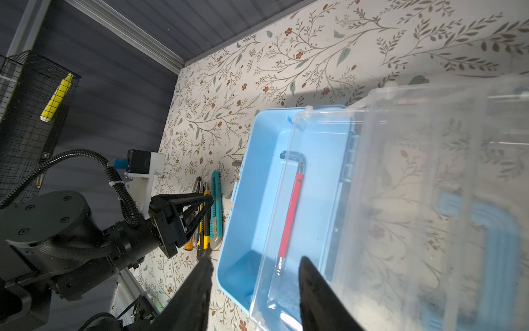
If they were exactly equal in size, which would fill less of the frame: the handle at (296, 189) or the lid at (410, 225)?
the handle

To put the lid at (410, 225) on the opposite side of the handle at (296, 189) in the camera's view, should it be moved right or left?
left

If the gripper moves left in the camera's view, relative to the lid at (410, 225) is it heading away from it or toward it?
away from it

